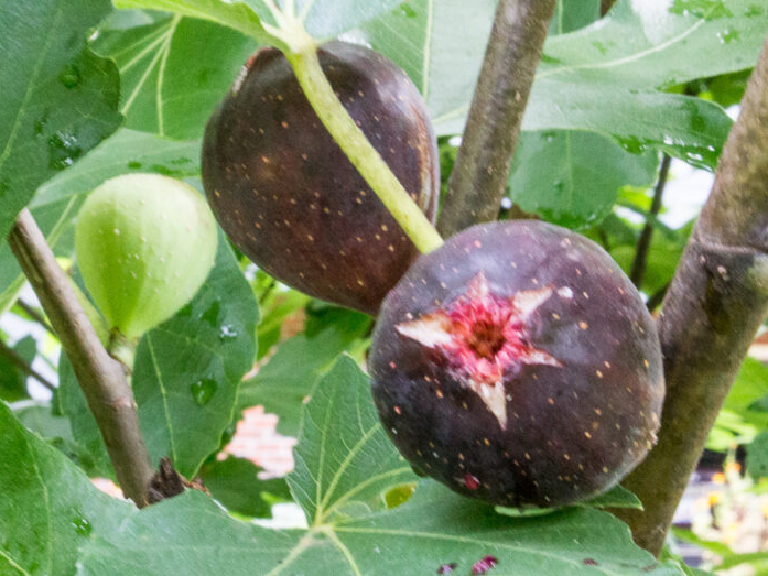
Looking at the green unripe fig at (143, 249), how wide is it? (in centimeters)
Answer:
2.6
Looking at the dark purple fig at (518, 365), how wide is it? (in centimeters)
Answer:
4.1
Looking at the fig tree branch at (86, 358), how wide is it? (in centimeters)
Answer:
0.6
Need to know how long the star-shaped split at (483, 339) is before moving on. (in centimeters)
Answer:
2.2
From where this photo was taken, how far away is the green unripe fig at (143, 249)? (in centimeters)
Answer:
29.7
Estimate how far from the lens the star-shaped split at (483, 339) is. (in centimeters)
Answer:
21.7
ok so the fig tree branch at (86, 358) and the dark purple fig at (518, 365), which one is further away from the camera in this shot
Answer:
fig tree branch
